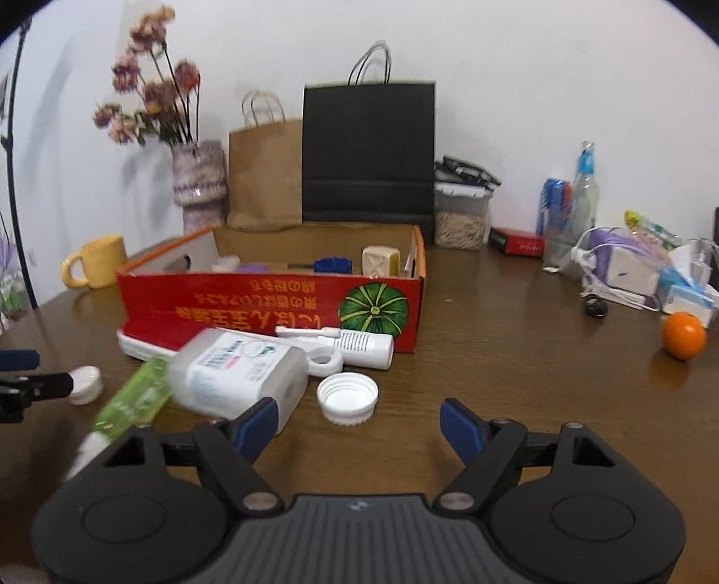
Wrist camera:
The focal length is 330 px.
Find a white tube. Give the pixel, then the depth in inches. (355, 344), 10.4 in
what is distance of the red cardboard box at (270, 301) to the camera Somewhere near 11.3 in.
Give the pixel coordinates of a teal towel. I can't tell, because I don't see any teal towel.
